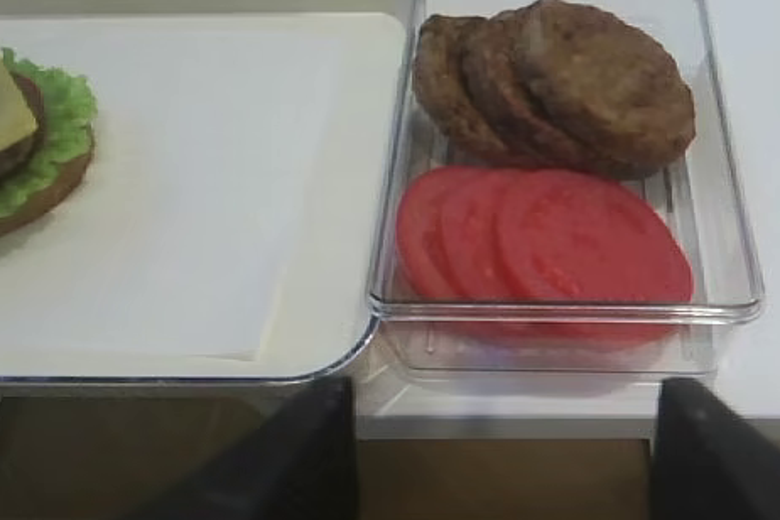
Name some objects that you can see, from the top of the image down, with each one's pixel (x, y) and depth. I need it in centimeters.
- brown meat patty: [438, 83]; 34.3 cm
- brown meat patty: [493, 85]; 33.5 cm
- red tomato slice: [466, 216]; 31.2 cm
- red tomato slice: [563, 235]; 31.6 cm
- red tomato slice: [422, 260]; 30.1 cm

